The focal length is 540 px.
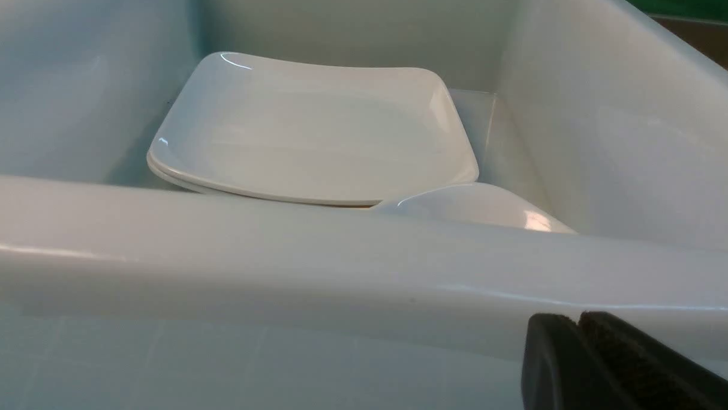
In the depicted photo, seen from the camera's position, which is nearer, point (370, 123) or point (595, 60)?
point (595, 60)

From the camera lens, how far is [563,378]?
3.63 inches

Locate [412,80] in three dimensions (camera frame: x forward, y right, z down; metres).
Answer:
(0.500, 0.045, -0.115)

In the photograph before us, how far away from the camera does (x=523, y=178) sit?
17.93 inches

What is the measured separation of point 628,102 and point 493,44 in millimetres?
264

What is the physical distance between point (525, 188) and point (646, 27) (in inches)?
5.94

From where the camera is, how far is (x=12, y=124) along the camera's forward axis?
302 mm

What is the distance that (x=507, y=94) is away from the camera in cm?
56.1

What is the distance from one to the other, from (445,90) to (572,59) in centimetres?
11.1

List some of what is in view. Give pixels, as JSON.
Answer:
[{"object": "white tub", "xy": [276, 257]}]

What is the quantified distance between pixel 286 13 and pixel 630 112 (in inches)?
13.98

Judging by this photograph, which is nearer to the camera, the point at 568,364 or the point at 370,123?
the point at 568,364

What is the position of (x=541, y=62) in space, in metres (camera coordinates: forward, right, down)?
(0.476, 0.155, -0.124)

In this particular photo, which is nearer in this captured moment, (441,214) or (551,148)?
(441,214)

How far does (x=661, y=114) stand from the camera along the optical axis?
0.294m

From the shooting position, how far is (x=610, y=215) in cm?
33.7

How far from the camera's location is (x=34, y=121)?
1.050 feet

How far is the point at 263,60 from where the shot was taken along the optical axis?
1.653 feet
